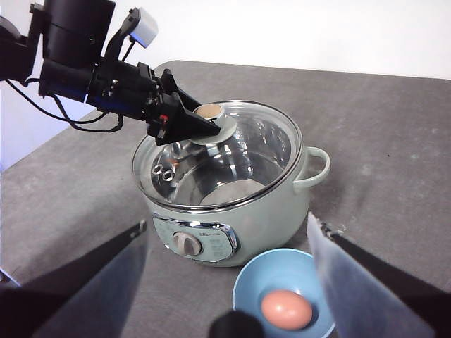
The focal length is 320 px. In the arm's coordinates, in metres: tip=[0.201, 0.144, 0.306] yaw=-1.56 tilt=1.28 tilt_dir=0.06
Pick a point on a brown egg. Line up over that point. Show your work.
Brown egg: pixel (285, 308)
Going straight down, the gripper lands: below the image
Offset right in the image ≈ 0.025 m
Offset up in the image ≈ 0.096 m
Image right, in the arm's axes = (cos(yaw), sin(yaw)) = (cos(-1.56), sin(-1.56)) = (0.011, -1.000)
Image up, in the arm's axes = (-sin(yaw), cos(yaw)) = (1.000, 0.011)
Move = offset right · image right + offset up · image up = 0.025 · (0.011, -1.000) + 0.096 · (1.000, 0.011) = (0.096, -0.024) m
New position = tip + move = (0.201, 0.144) + (0.096, -0.024) = (0.297, 0.120) m
Length of the move = √(0.096² + (-0.024)²) = 0.099 m
Lined up to begin with (within 0.02 m)? 0.099 ≥ 0.02, so no
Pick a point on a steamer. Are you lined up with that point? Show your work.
Steamer: pixel (282, 204)
Going straight down, the gripper lands: below the image
Offset right in the image ≈ 0.037 m
Offset up in the image ≈ 0.190 m
Image right, in the arm's axes = (cos(yaw), sin(yaw)) = (cos(-1.56), sin(-1.56)) = (0.011, -1.000)
Image up, in the arm's axes = (-sin(yaw), cos(yaw)) = (1.000, 0.011)
Move = offset right · image right + offset up · image up = 0.037 · (0.011, -1.000) + 0.190 · (1.000, 0.011) = (0.190, -0.035) m
New position = tip + move = (0.201, 0.144) + (0.190, -0.035) = (0.391, 0.109) m
Length of the move = √(0.190² + (-0.035)²) = 0.193 m
Lined up (within 0.02 m)? 0.193 ≥ 0.02, so no
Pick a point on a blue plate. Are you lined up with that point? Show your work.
Blue plate: pixel (246, 289)
Going straight down, the gripper lands: below the image
Offset right in the image ≈ -0.018 m
Offset up in the image ≈ 0.124 m
Image right, in the arm's axes = (cos(yaw), sin(yaw)) = (cos(-1.56), sin(-1.56)) = (0.011, -1.000)
Image up, in the arm's axes = (-sin(yaw), cos(yaw)) = (1.000, 0.011)
Move = offset right · image right + offset up · image up = -0.018 · (0.011, -1.000) + 0.124 · (1.000, 0.011) = (0.124, 0.019) m
New position = tip + move = (0.201, 0.144) + (0.124, 0.019) = (0.325, 0.163) m
Length of the move = √(0.124² + 0.019²) = 0.125 m
Lined up (within 0.02 m)? 0.125 ≥ 0.02, so no
